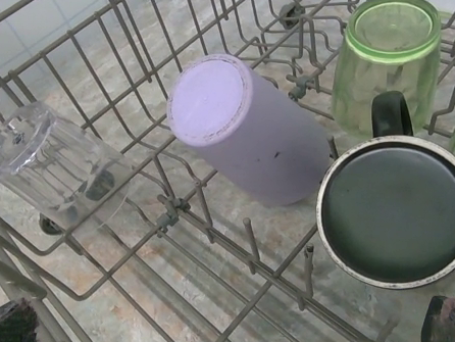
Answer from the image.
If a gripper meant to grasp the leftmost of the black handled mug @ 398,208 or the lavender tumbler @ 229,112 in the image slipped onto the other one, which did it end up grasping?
The black handled mug
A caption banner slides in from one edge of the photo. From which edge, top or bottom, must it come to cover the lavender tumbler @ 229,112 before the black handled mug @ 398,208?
Top
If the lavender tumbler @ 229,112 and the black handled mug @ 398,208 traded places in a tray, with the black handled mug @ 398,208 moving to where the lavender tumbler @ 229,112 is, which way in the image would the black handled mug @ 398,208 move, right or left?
Left
